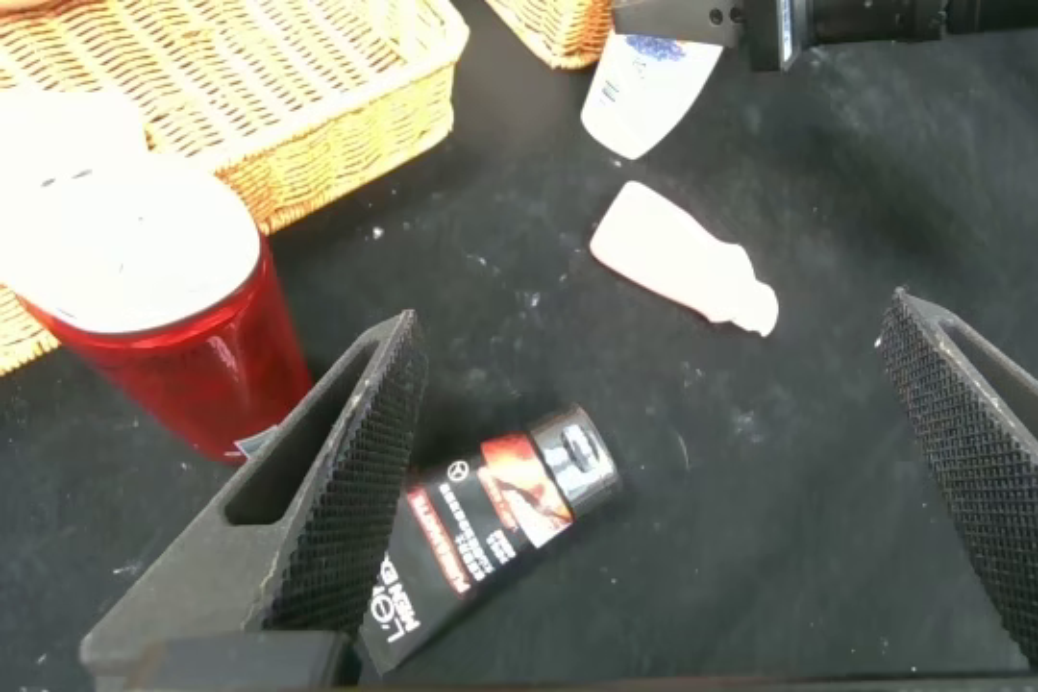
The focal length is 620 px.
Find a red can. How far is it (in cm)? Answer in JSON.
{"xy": [160, 304], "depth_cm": 15.0}
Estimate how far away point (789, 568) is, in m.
0.327
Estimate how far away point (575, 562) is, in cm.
29.8
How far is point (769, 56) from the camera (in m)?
0.272
